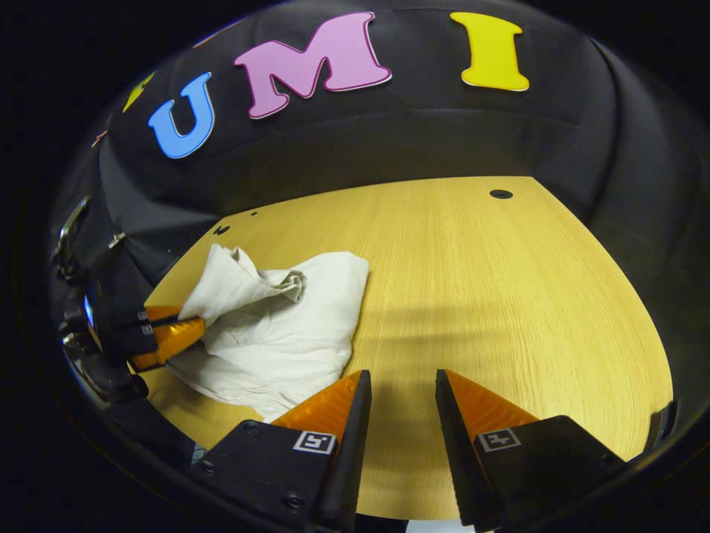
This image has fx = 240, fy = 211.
Which is farther from the spot the photo was taken from, the surface at (301, 104) or the trousers at (274, 325)?
Answer:
the surface at (301, 104)
Which is farther from the spot the photo was taken from, the surface at (327, 145) or the black cloth wall at (437, 133)?
Answer:
the surface at (327, 145)
Which is farther from the spot the photo was taken from, the surface at (380, 436) or the surface at (301, 381)?
Answer:
the surface at (301, 381)
